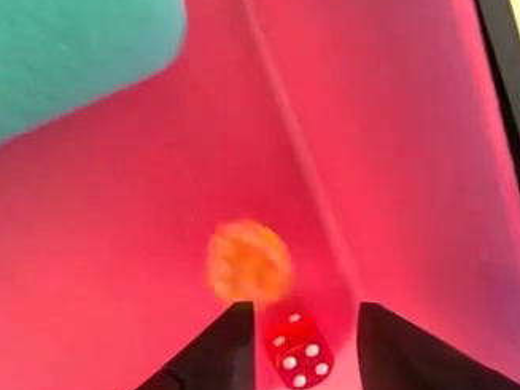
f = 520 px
Prompt: In the gripper's camera frame: up or down to point at the tiny red die at <298, 351>?
1) up
2) down
Response: 2

Prompt: What's the remaining forward stroke to the tiny red die at <298, 351>? Round it.
Response: 1 centimetre

